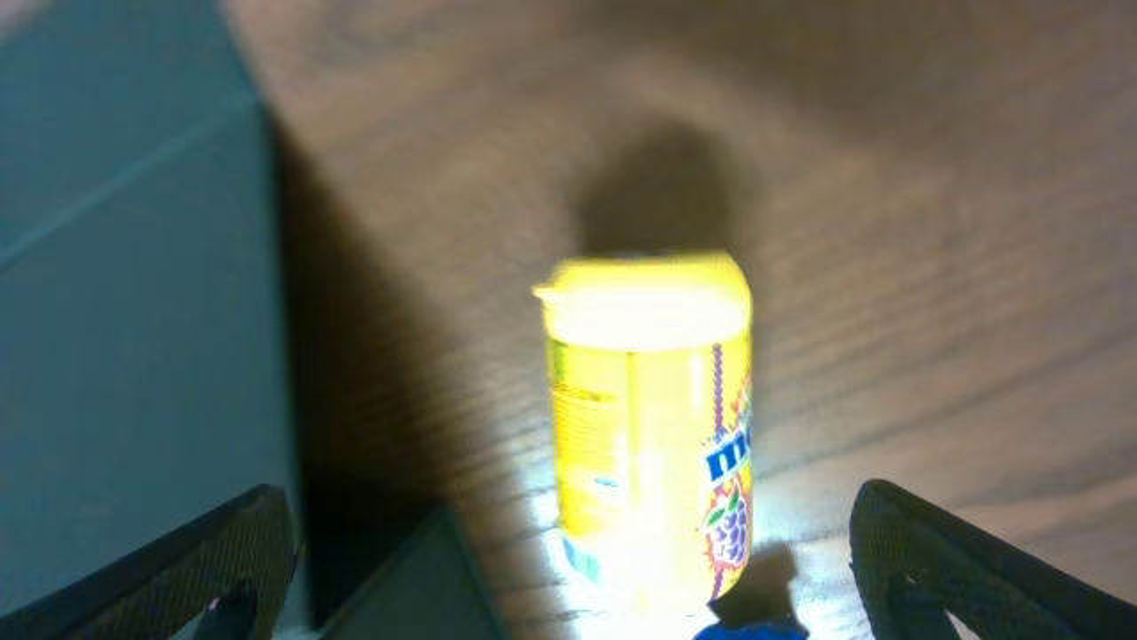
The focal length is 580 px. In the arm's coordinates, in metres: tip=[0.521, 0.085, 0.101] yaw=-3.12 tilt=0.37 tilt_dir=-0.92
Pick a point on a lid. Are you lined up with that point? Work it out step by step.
Lid: pixel (652, 303)
Where the gripper would land: (609, 430)
Offset right in the image ≈ 0.011 m
Offset up in the image ≈ 0.033 m
Image right, in the arm's axes = (cos(yaw), sin(yaw)) = (cos(-3.12), sin(-3.12)) = (-1.000, -0.022)
Image up, in the arm's axes = (-sin(yaw), cos(yaw)) = (0.022, -1.000)
Move = offset right * image right + offset up * image up = 0.011 * (-1.000, -0.022) + 0.033 * (0.022, -1.000) = (-0.010, -0.033) m
Target = tip + move = (0.521, 0.085) + (-0.010, -0.033) = (0.511, 0.052) m
Length of the move = sqrt((-0.010)^2 + (-0.033)^2) = 0.034 m
Lined up (within 0.02 m)? 0.034 >= 0.02, so no
